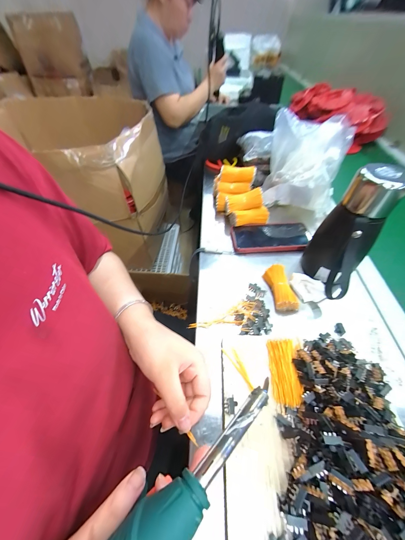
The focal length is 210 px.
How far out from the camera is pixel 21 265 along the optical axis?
0.18 m

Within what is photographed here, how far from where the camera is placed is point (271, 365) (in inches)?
10.89

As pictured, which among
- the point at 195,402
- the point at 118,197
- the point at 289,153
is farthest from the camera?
the point at 118,197

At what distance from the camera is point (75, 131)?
0.98m

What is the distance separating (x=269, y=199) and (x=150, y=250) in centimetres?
55.9

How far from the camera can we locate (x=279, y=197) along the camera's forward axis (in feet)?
1.67

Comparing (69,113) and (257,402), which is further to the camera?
(69,113)

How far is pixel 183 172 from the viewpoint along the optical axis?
1077 mm

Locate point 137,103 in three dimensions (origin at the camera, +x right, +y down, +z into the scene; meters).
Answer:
(-0.262, -0.666, 0.836)

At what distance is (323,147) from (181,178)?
0.81 meters

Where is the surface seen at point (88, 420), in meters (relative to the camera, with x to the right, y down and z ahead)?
(-0.113, 0.149, 0.206)

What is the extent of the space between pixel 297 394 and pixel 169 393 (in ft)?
0.50

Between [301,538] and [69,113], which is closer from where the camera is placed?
[301,538]

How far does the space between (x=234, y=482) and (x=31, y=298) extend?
0.856ft

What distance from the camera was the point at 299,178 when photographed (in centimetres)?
46.0

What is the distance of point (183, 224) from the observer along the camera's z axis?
1639 millimetres

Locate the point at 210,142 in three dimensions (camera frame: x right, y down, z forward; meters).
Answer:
(0.026, -0.420, 0.689)

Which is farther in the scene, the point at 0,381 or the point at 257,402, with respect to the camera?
the point at 257,402

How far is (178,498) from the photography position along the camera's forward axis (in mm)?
143

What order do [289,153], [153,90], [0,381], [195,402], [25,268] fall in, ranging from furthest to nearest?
1. [153,90]
2. [289,153]
3. [195,402]
4. [25,268]
5. [0,381]

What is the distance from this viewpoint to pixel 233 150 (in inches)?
26.28

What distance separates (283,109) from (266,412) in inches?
23.36

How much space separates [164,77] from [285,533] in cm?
126.6
